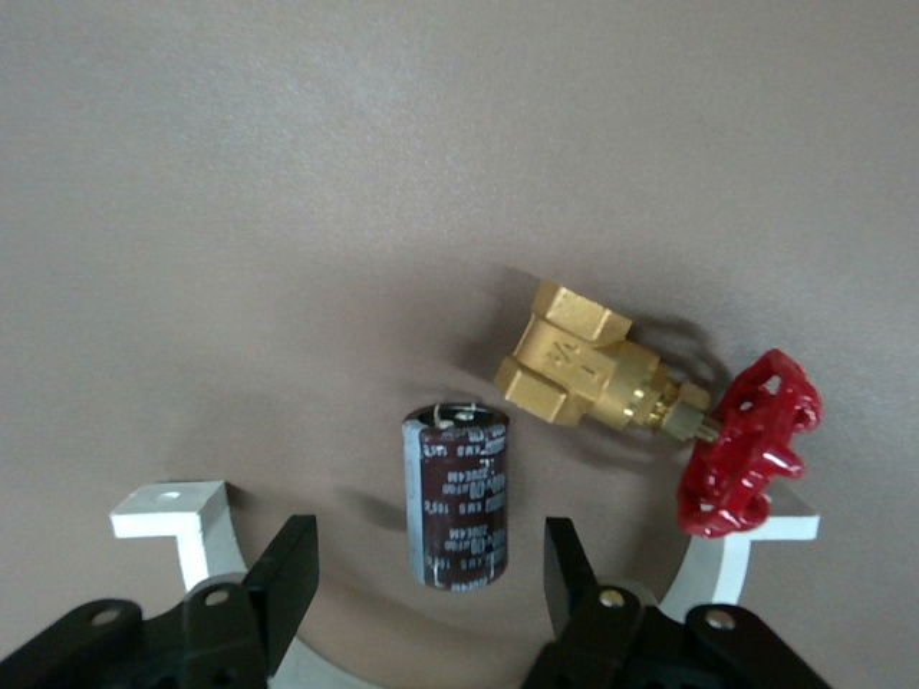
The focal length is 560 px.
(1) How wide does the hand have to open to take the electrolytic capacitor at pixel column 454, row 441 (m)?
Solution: 0.028 meters
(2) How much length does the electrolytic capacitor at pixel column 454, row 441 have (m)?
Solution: 0.052 meters
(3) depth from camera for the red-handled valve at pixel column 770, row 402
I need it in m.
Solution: 0.133 meters
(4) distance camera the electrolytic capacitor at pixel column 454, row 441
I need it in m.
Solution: 0.147 meters
